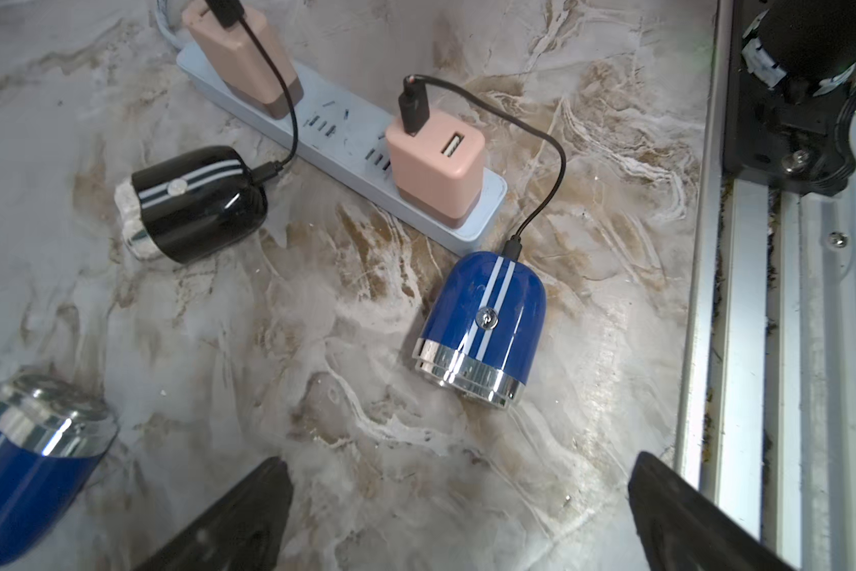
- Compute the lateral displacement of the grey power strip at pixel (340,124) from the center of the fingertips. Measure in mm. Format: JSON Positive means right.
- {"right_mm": -70}
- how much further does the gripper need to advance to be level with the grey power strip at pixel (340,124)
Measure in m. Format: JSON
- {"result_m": 0.159}
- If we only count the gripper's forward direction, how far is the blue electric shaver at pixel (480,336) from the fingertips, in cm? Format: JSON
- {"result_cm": 6.7}
